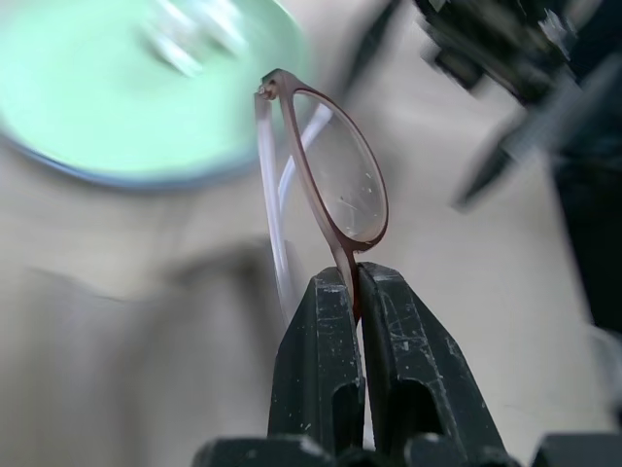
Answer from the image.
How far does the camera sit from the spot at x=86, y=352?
around 18.3 centimeters
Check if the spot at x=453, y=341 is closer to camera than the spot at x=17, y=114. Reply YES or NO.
YES
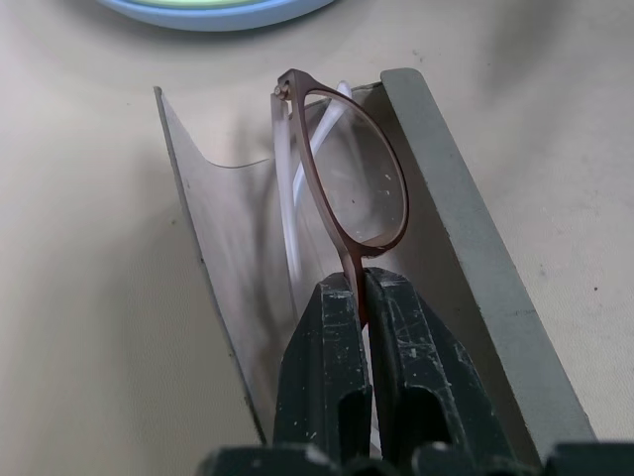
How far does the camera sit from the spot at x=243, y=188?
around 15.5 centimeters
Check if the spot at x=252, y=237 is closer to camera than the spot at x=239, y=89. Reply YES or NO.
YES
